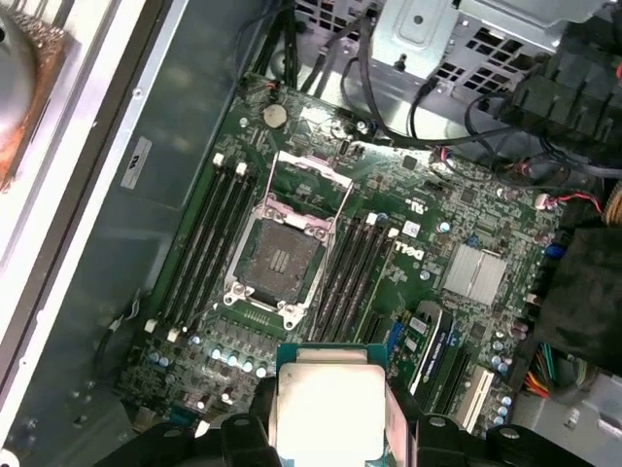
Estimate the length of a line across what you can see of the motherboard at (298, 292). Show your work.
True size ≈ 30.6 cm
Endpoints: (173, 242), (503, 376)
Size in the image = √((503 - 173)² + (376 - 242)²) = 356 px
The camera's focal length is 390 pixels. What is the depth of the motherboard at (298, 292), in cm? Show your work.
Distance from the camera = focal length · true size / size in the image = 390 · 30.6 / 356 = 33.5 cm
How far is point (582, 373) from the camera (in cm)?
26.8
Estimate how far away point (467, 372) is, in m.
0.33
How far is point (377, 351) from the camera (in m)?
0.16
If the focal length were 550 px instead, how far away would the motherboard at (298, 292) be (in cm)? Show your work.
Distance from the camera = focal length · true size / size in the image = 550 · 30.6 / 356 = 47.3 cm
